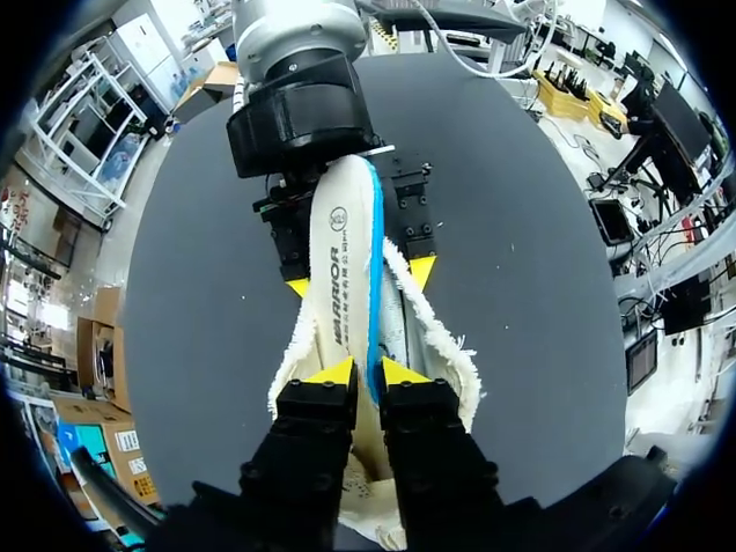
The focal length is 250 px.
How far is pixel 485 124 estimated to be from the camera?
25.2 cm

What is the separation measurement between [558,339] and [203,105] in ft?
4.50

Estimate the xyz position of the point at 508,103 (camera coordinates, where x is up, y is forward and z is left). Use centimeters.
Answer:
(26.9, 26.5, -22.1)

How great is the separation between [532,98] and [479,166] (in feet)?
5.58

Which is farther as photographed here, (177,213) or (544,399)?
(177,213)

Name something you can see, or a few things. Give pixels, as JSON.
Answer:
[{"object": "fleecy collar", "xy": [442, 345]}]

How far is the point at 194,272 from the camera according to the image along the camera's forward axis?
0.24 metres

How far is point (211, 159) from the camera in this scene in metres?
0.30

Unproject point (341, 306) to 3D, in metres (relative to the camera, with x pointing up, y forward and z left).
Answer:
(-0.015, 0.124, 0.013)

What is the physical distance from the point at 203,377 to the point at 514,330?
312 mm

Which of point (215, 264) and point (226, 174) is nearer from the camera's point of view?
point (215, 264)

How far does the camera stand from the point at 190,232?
261 mm

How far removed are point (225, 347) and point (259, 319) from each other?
52 mm

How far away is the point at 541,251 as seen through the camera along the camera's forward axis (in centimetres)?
19.8

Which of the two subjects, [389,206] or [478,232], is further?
[478,232]

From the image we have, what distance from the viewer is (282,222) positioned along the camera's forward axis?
0.18 metres

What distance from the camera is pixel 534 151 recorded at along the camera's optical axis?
0.23m

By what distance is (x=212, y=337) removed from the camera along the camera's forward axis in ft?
0.70
